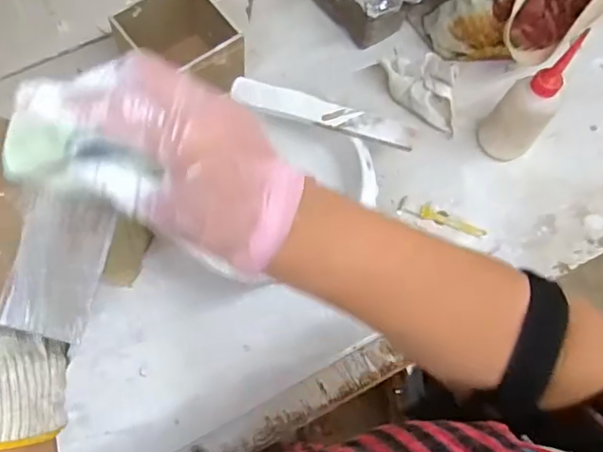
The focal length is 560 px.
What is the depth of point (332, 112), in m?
0.592
